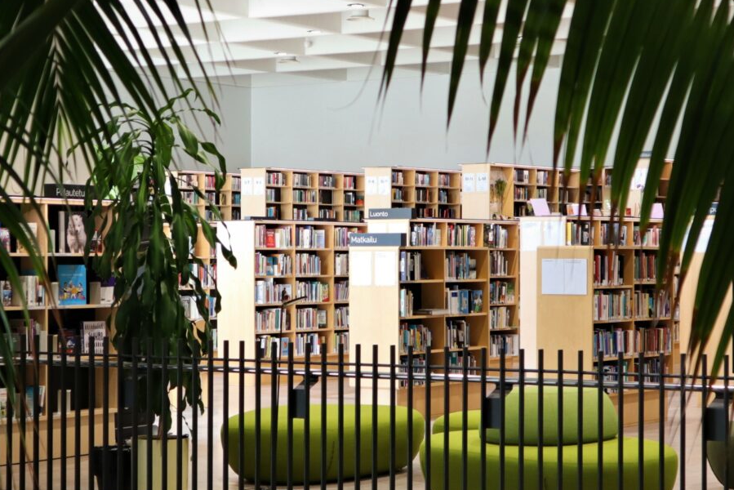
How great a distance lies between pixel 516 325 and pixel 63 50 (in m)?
13.6

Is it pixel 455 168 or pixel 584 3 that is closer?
pixel 584 3

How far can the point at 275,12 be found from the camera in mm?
16840

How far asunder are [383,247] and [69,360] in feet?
16.0

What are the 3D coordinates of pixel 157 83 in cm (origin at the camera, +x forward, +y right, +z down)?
(95, -18, -14)

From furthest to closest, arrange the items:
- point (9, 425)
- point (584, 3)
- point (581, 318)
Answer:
point (581, 318) → point (9, 425) → point (584, 3)

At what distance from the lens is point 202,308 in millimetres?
6341

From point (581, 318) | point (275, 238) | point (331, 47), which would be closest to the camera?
point (581, 318)

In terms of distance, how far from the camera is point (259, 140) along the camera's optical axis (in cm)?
2604

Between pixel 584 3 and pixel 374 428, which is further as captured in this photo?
pixel 374 428

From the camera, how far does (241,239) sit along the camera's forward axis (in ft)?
44.8

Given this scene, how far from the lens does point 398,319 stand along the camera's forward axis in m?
11.7

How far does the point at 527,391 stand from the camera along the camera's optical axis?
264 inches

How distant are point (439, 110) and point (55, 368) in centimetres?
1638

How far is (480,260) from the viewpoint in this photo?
1333cm

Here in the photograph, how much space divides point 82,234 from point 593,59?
27.8ft

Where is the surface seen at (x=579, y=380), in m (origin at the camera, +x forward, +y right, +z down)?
(4.32, 0.83, 0.53)

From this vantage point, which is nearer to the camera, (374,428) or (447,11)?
(374,428)

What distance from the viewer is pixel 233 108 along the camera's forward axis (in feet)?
82.8

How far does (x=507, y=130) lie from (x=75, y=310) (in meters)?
16.9

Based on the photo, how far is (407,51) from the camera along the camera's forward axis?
2133 centimetres

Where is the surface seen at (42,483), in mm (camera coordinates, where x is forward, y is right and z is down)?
(7019, -2064, 1517)

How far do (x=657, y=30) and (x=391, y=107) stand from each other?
23.9 metres
